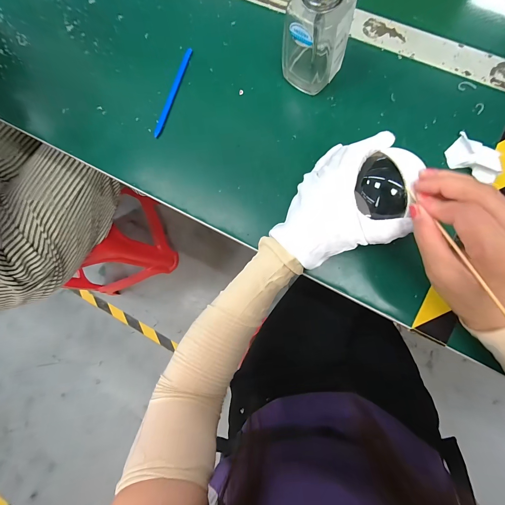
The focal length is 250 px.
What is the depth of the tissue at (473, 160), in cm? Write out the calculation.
Endpoints: (449, 146), (500, 174)
Actual size ≈ 6.4 cm
Size in pixels = √((500 - 449)² + (174 - 146)²) = 58 px
Distance from the camera = focal length · actual size / size in pixels = 250 · 6.4 / 58 = 27.6 cm
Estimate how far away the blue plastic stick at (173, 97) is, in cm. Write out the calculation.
Endpoints: (190, 48), (155, 138)
Actual size ≈ 12.9 cm
Size in pixels = √((190 - 155)² + (138 - 48)²) = 97 px
Distance from the camera = focal length · actual size / size in pixels = 250 · 12.9 / 97 = 33.2 cm
